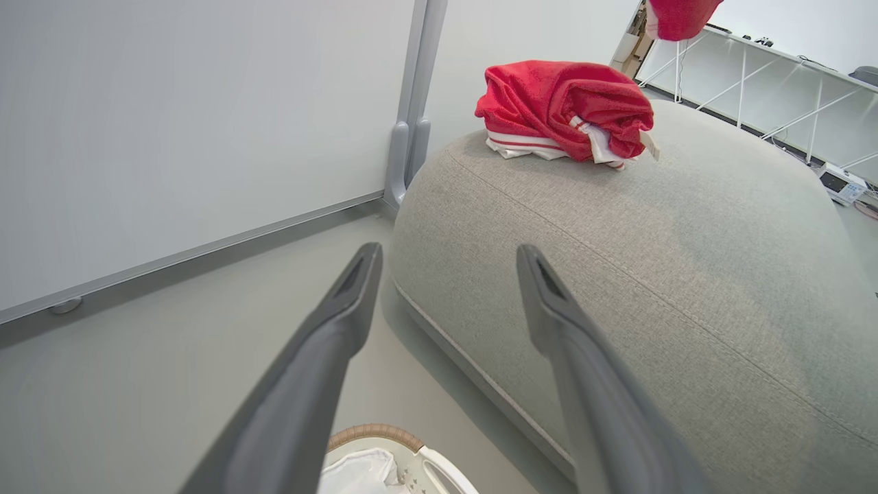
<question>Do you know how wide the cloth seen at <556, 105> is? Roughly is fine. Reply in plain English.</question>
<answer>Edge to edge, the cloth seen at <556, 105> spans 10 cm.</answer>
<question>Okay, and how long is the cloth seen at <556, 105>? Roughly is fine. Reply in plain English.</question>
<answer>End to end, the cloth seen at <556, 105> spans about 19 cm.</answer>
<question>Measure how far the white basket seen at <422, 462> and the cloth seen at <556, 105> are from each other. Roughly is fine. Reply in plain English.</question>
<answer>The white basket seen at <422, 462> and the cloth seen at <556, 105> sit about 38 cm from each other.</answer>
